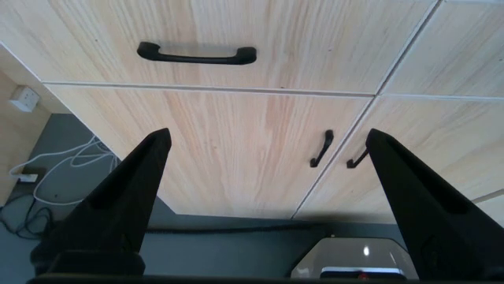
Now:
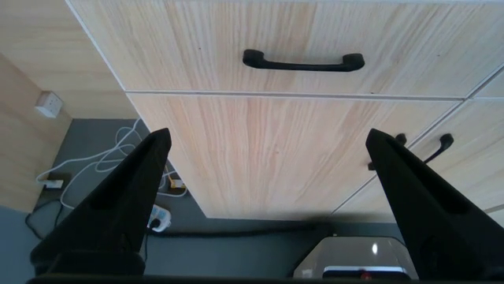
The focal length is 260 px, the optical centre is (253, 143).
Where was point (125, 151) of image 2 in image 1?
[101, 146]
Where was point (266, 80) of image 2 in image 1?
[173, 73]
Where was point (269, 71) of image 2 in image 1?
[172, 64]
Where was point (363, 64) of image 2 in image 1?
[255, 57]
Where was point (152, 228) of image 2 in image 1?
hidden
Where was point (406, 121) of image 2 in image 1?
[329, 117]
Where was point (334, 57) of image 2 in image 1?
[228, 50]
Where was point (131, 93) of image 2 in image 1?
[48, 84]
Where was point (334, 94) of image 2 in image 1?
[245, 88]
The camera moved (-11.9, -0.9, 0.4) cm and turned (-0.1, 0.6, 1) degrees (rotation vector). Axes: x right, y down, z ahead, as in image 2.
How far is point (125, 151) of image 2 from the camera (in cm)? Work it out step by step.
Match in image 1: (101, 146)
Lens distortion: small
Corrected for the turn = (101, 146) rotated by (0.1, -0.6, -1) degrees = (97, 148)
Parallax in x = 97 - 125 = -28 px
Pixels from centre = 97 - 253 = -156 px
Depth = (focal length × move right - pixels from centre × move ahead) / parallax = (260 × (-11.9) - (-156) × 0.4) / (-28) = (-3094 - (-62.4)) / (-28) = -3031.6 / (-28) = 108.3 cm
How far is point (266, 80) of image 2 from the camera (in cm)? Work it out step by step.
Match in image 1: (173, 73)
Lens distortion: small
Corrected for the turn = (173, 73) rotated by (0.1, -0.6, -1) degrees = (169, 74)
Parallax in x = 169 - 266 = -97 px
Pixels from centre = 169 - 253 = -84 px
Depth = (focal length × move right - pixels from centre × move ahead) / parallax = (260 × (-11.9) - (-84) × 0.4) / (-97) = (-3094 - (-33.6)) / (-97) = -3060.4 / (-97) = 31.6 cm
